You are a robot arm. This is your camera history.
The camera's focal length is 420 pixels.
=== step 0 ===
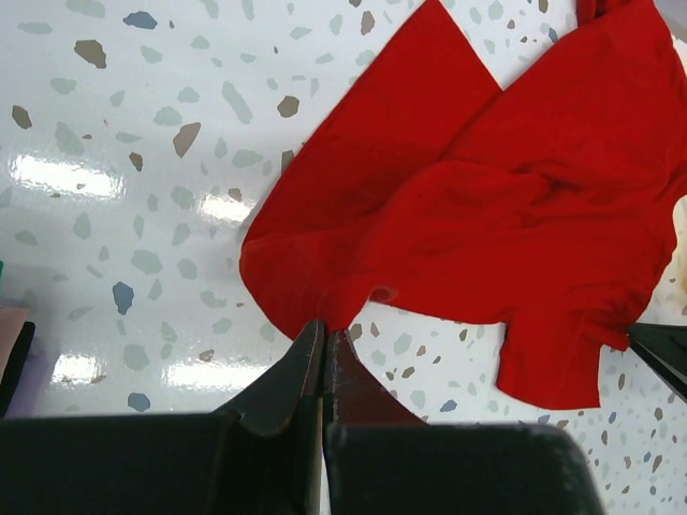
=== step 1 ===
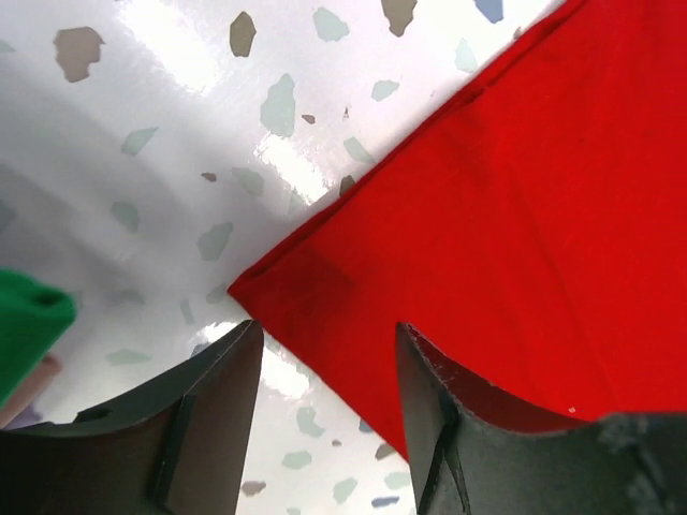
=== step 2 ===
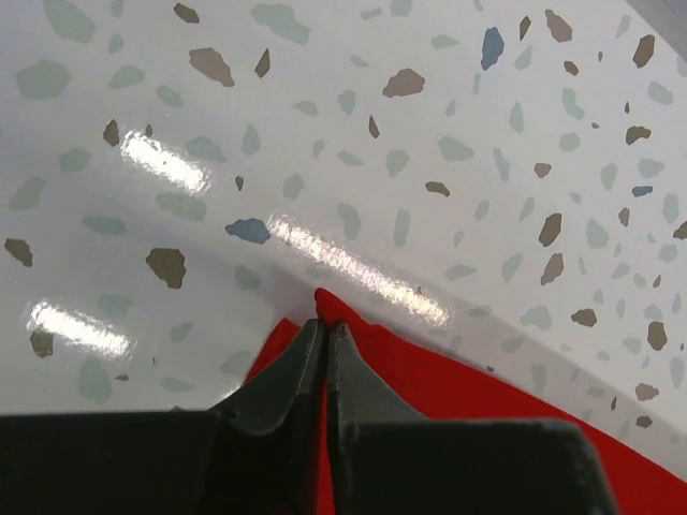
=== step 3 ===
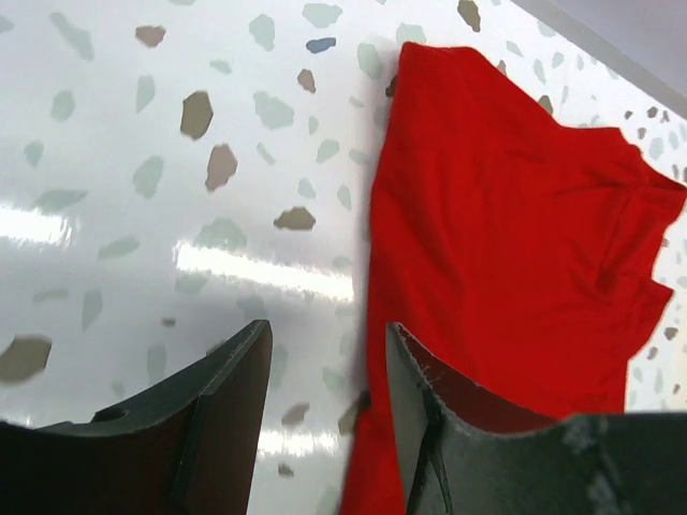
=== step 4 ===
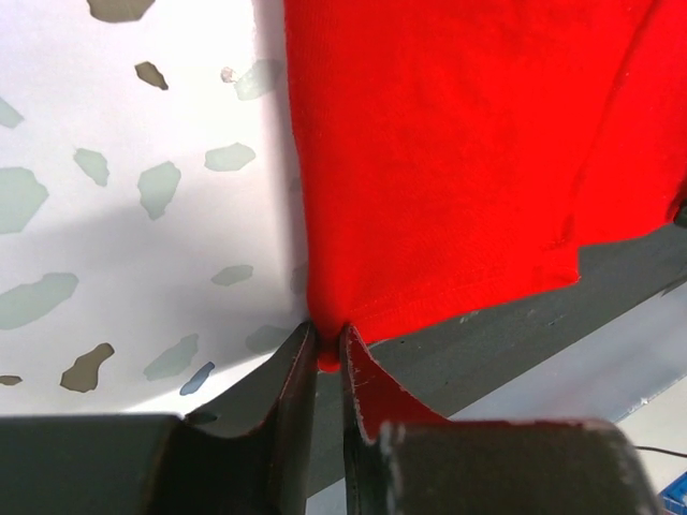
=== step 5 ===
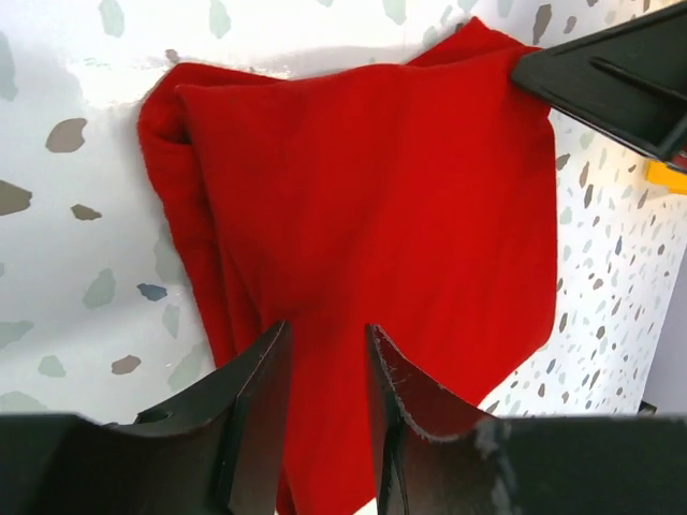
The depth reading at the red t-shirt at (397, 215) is 18.5 cm.
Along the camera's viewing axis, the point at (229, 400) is 7.9 cm out.
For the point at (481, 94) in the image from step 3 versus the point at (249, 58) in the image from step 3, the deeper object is the point at (481, 94) in the image from step 3.
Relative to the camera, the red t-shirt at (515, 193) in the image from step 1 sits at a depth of 19.1 cm.
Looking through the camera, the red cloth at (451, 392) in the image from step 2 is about 22.6 cm away.
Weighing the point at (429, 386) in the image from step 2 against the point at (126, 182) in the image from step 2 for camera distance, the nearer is the point at (126, 182) in the image from step 2.
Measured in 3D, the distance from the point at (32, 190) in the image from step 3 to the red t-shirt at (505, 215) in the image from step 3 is 22.7 cm.
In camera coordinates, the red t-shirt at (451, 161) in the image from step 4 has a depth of 12.4 cm.
